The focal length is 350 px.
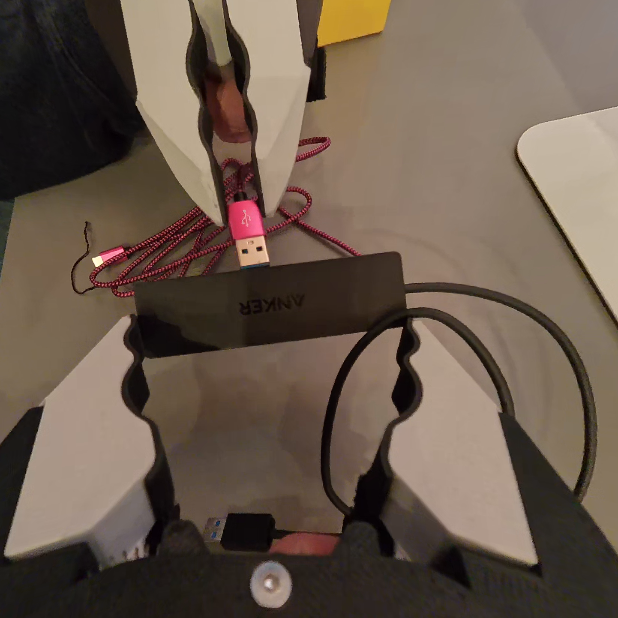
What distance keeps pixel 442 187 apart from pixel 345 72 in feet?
0.503

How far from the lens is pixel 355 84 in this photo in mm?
339

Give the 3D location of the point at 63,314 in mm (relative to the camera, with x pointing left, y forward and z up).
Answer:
(180, 233, -5)

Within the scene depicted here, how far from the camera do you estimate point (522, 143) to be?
29.7cm

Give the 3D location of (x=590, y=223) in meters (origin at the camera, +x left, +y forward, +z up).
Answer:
(-0.184, 0.263, 0.054)

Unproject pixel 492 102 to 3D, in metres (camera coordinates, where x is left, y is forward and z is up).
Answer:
(-0.145, 0.324, 0.164)

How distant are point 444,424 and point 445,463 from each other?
1.2cm

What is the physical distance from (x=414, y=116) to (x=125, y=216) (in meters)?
0.251

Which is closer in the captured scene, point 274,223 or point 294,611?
point 294,611

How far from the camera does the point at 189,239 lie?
26.3 cm

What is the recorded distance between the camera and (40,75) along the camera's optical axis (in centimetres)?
23.3

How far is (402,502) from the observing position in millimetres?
66

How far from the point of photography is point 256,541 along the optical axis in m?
0.156

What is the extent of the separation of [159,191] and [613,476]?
351 millimetres

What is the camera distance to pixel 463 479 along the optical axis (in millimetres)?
70

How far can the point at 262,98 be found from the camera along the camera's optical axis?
141 mm

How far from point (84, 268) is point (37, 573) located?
0.254m

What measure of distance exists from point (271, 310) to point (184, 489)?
12.7cm

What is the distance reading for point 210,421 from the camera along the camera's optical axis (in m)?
0.201
